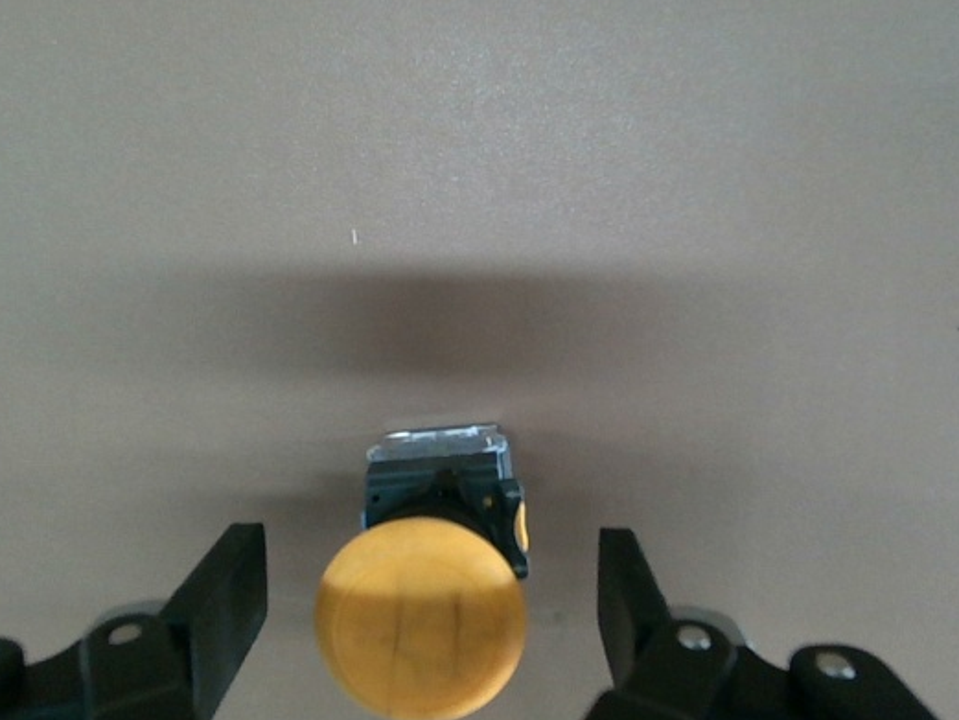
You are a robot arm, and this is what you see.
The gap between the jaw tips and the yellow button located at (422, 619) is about 39 mm.
